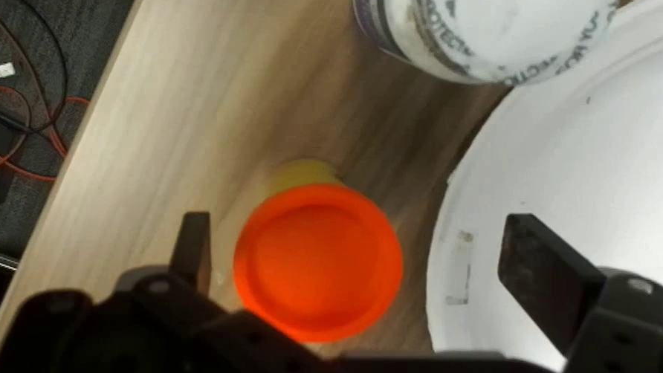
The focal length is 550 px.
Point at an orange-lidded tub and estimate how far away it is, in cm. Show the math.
Position in the image: (317, 262)
Edges: (250, 213), (390, 303)
Span in pixels = sqrt((390 - 250)^2 + (303 - 213)^2) = 166 px
Actual span ≈ 5.1 cm
Depth = focal length * actual span / span in pixels = 550 * 5.1 / 166 = 16.9 cm
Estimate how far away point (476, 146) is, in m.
0.187
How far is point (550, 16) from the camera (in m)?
0.112
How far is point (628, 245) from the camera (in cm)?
21.6
